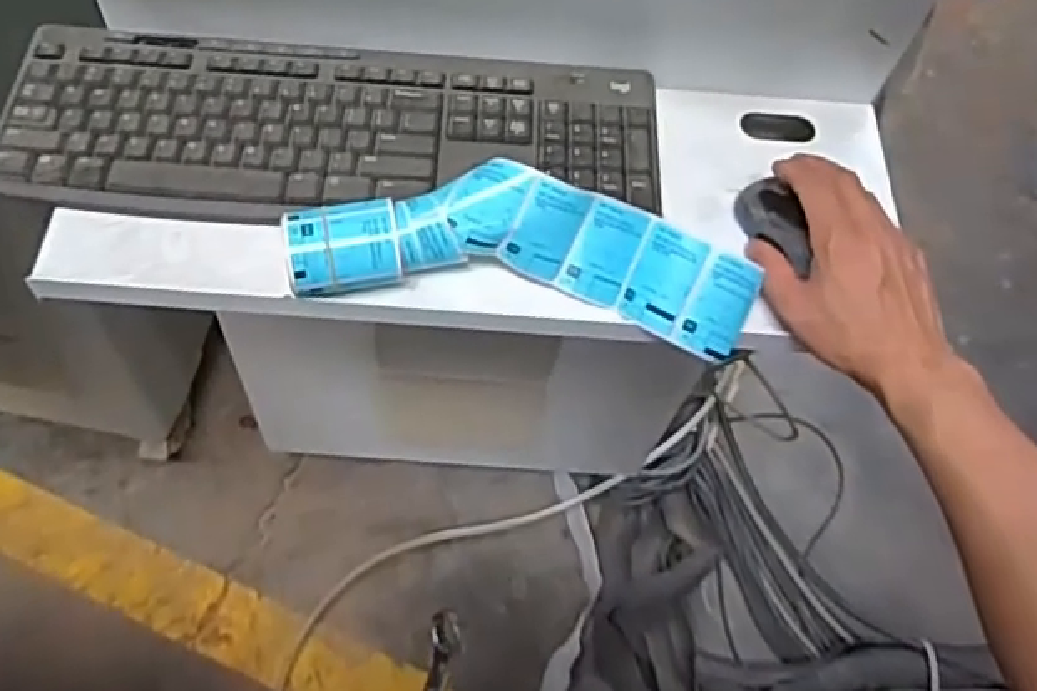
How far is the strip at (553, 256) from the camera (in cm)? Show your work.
Opposite edges: (284, 217), (758, 289)
Real size: about 28.7 cm
Size in the image = sqrt((758 - 284)^2 + (289 - 217)^2) = 479 px
Focal length: about 950 px
Distance from the camera = focal length * real size / size in the image = 950 * 28.7 / 479 = 56.9 cm
